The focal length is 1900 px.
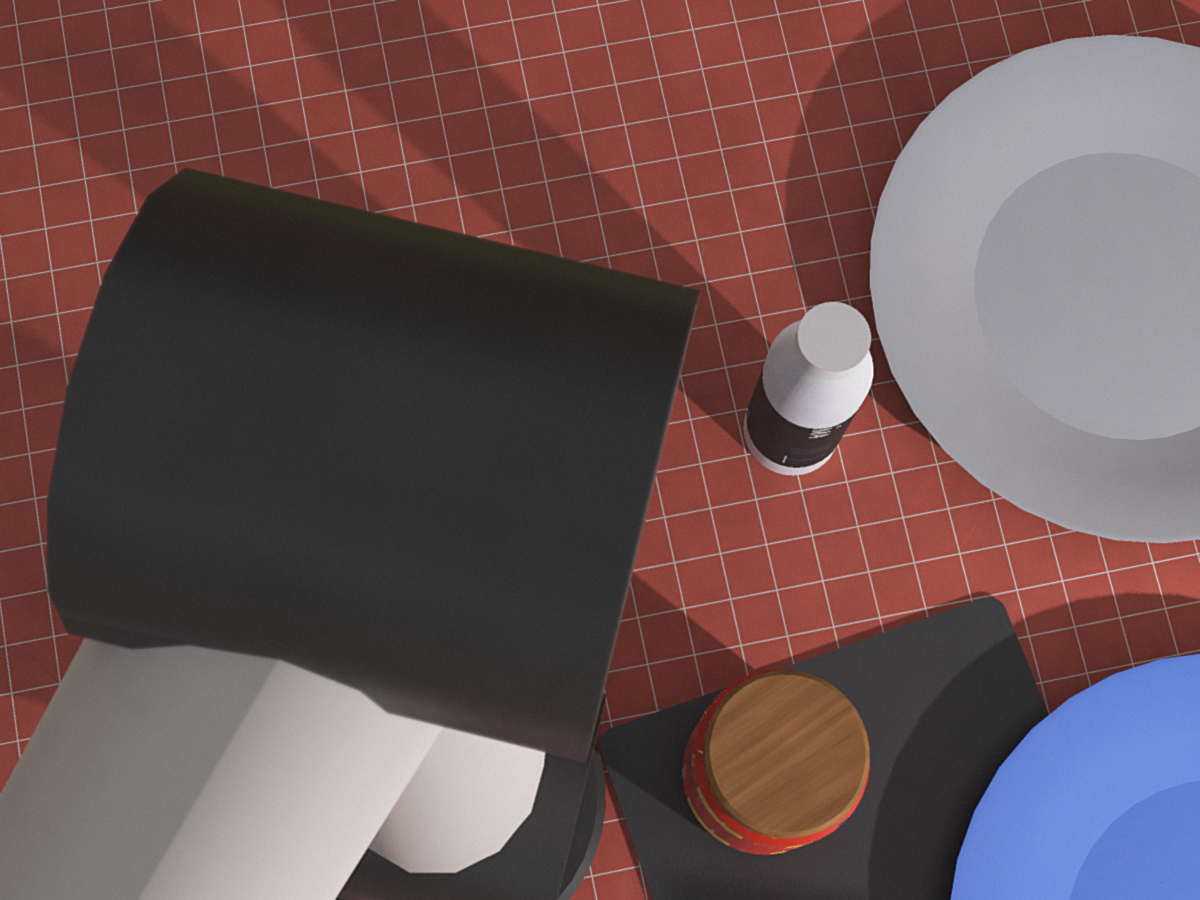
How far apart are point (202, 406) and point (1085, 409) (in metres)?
0.633

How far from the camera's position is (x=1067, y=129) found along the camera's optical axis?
949 mm

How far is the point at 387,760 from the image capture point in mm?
412

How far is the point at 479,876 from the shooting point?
2.396 ft

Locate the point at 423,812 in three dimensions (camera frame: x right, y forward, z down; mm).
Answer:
(-56, 606, 116)

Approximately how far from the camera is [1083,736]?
86.4cm

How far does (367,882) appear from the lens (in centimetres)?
74.3

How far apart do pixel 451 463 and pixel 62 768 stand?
0.406 feet

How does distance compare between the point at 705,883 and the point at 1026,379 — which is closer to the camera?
the point at 705,883

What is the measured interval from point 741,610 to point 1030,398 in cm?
17.5

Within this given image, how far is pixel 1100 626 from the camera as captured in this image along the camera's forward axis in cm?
89.5

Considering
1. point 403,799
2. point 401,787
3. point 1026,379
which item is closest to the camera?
point 401,787

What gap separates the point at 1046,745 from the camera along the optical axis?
0.860 m

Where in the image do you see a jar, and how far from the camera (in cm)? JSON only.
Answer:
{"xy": [776, 762], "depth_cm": 77.2}

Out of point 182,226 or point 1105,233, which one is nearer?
point 182,226

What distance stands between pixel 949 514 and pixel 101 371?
60.3 cm

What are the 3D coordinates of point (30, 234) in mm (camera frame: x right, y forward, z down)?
(-279, 931, -106)

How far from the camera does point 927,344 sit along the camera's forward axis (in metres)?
0.912
